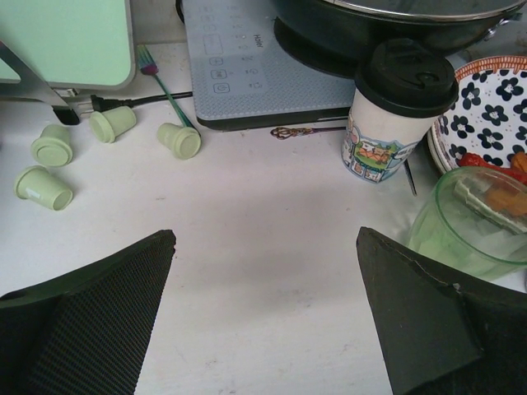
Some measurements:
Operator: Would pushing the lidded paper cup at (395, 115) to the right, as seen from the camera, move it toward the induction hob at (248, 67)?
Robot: No.
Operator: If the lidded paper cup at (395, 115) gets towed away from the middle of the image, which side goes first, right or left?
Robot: Right.
